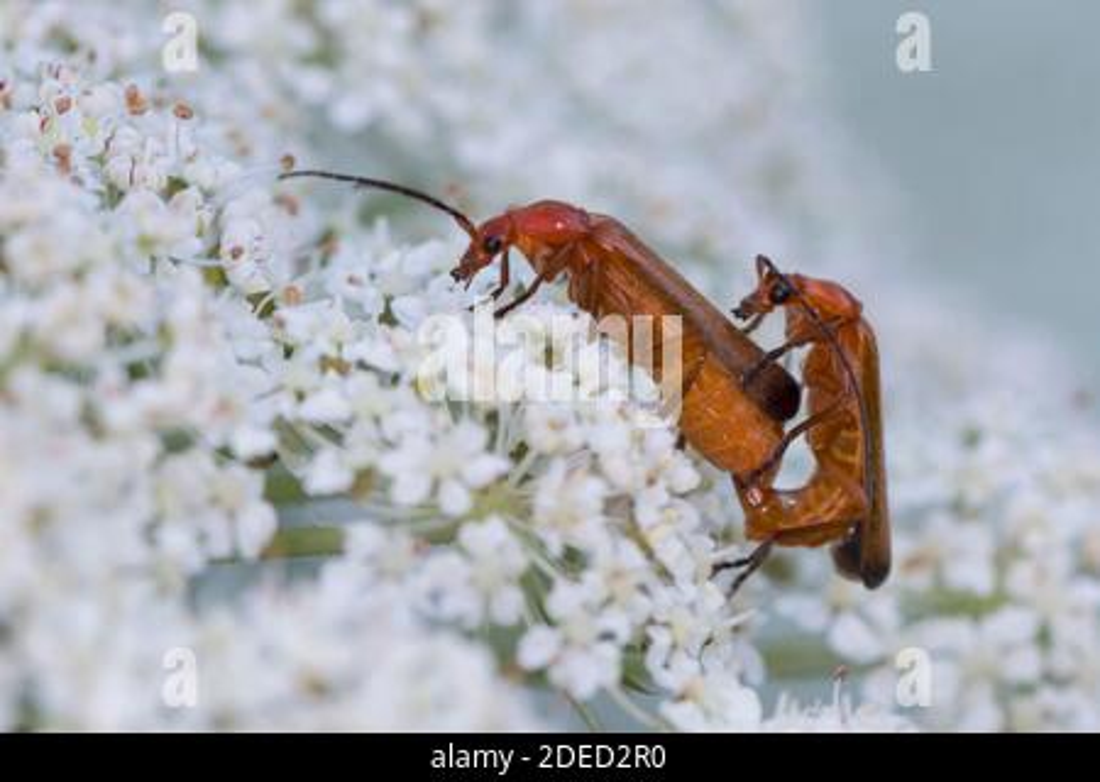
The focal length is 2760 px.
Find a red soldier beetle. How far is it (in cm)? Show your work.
Location: (629, 289)
Opposite edges: (292, 172), (790, 416)
Span in pixels = √((790 − 292)² + (416 − 172)²) = 555 px
True span ≈ 1.2 cm
Depth = focal length × true span / span in pixels = 2760 × 1.2 / 555 = 6.0 cm
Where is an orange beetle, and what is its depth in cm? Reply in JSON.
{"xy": [825, 428], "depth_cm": 6.4}
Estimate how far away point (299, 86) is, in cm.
7.5
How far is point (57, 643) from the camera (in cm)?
4.8
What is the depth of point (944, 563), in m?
0.071
